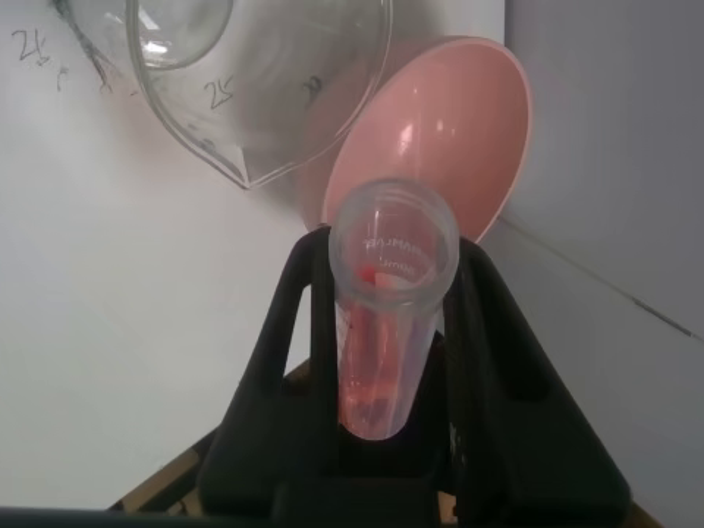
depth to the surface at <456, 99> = 28 cm
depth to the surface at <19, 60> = 18 cm
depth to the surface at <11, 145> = 19 cm
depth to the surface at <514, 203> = 44 cm
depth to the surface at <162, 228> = 26 cm
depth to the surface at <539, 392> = 8 cm
